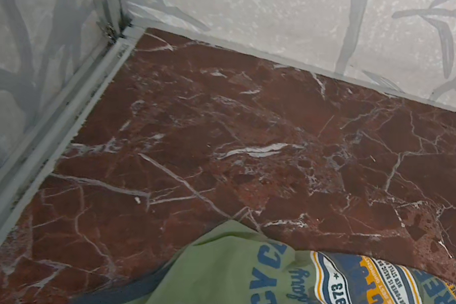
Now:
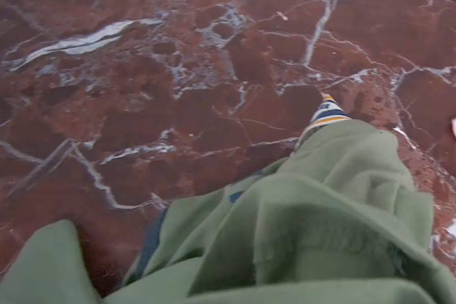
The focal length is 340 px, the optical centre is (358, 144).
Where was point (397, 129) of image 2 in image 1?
[440, 243]
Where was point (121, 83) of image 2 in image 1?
[279, 179]
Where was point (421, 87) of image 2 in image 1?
[454, 219]
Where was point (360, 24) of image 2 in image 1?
[417, 173]
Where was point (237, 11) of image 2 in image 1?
[347, 150]
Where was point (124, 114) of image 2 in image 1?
[279, 198]
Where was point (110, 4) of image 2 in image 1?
[276, 132]
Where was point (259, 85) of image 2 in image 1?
[358, 197]
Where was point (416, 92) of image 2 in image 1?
[451, 221]
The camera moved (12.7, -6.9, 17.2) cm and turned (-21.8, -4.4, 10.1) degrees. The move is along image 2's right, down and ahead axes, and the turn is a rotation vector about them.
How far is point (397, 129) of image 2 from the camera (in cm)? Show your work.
Same point in image 1: (440, 243)
Lens distortion: small, but non-square pixels can throw off triangulation
Depth by eye ≈ 32.8 cm
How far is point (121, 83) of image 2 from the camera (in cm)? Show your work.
Same point in image 1: (279, 179)
Lens distortion: small
Without the rotation = (279, 179) rotated by (21.8, 4.4, -10.1) degrees = (300, 60)
Shift in x = 300 − 121 = 179 px
Pixels from centre = 300 − 358 = -58 px
Depth = (focal length × move right − pixels from centre × move ahead) / shift = (340 × 12.7 − (-58) × 17.2) / 179 = (4318 − (-997.6)) / 179 = 5315.6 / 179 = 29.7 cm
